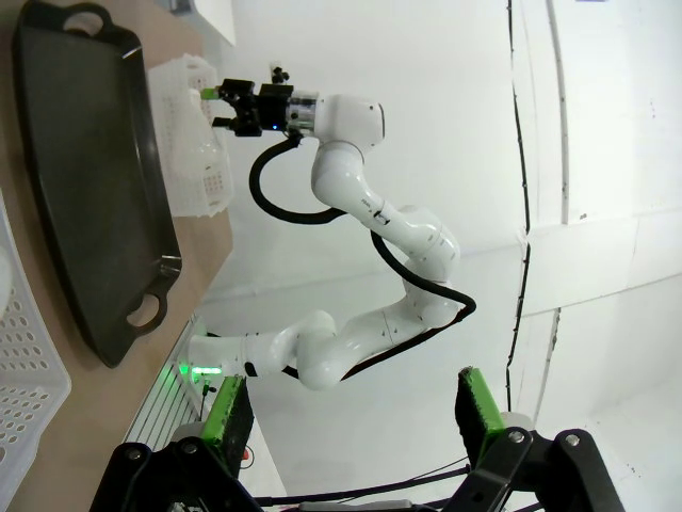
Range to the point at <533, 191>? Estimated at 68.9 inches.
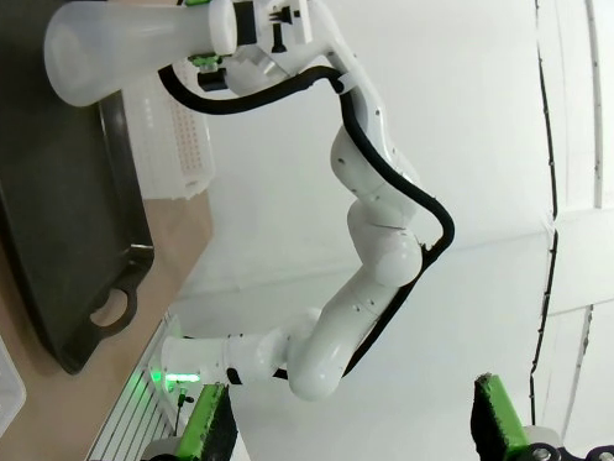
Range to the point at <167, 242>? Estimated at 29.5 inches.
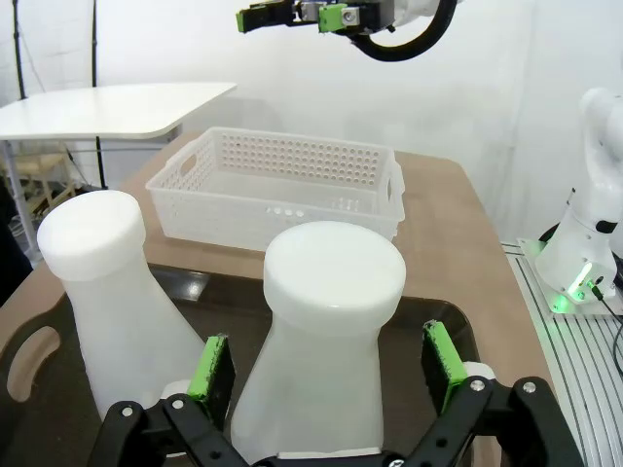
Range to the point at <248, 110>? Estimated at 54.6 inches.
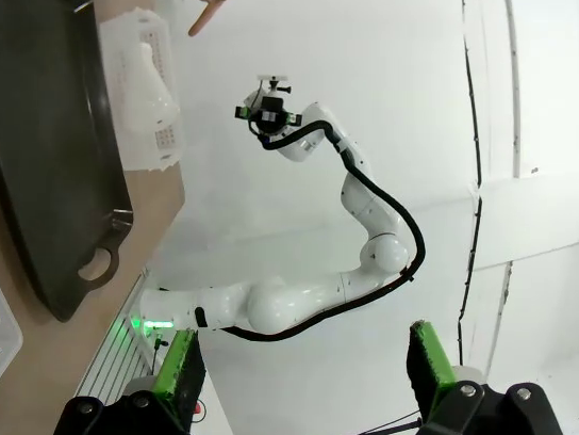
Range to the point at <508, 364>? Estimated at 96.2 inches.
